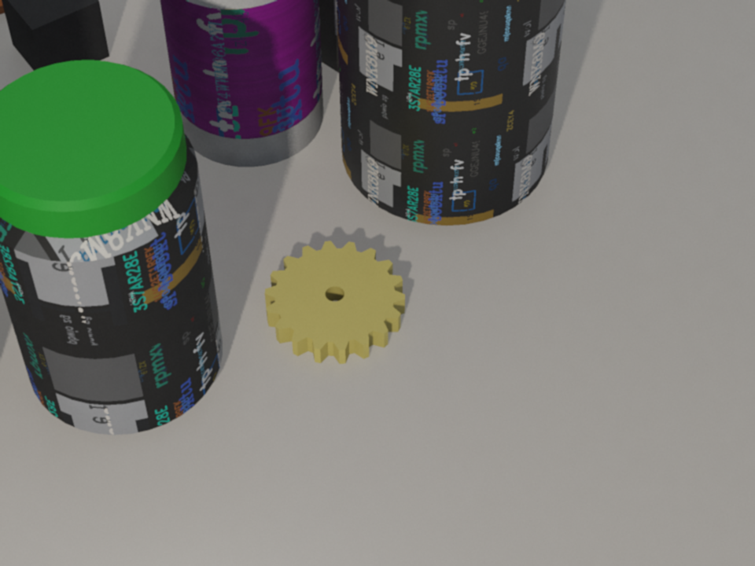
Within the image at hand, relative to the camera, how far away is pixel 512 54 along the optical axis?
495 millimetres

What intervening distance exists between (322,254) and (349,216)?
0.03 meters

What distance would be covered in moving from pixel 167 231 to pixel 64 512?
0.11 meters

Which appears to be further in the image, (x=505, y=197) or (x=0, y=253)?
(x=505, y=197)

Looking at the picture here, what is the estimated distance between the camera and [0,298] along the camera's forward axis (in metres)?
0.54

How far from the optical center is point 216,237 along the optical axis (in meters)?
0.56

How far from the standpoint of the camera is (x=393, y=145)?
528 millimetres

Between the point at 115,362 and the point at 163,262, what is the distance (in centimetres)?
4.1

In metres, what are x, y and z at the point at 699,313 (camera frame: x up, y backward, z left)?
(-0.010, -0.534, -0.111)

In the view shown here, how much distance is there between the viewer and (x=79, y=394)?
481 millimetres

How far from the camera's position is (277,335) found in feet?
1.72

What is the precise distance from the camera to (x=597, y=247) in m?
0.55

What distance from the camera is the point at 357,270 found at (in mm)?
537

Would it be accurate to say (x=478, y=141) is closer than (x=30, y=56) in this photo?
Yes

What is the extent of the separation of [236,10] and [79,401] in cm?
14.1

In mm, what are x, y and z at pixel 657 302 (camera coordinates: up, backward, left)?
(-7, -537, -97)

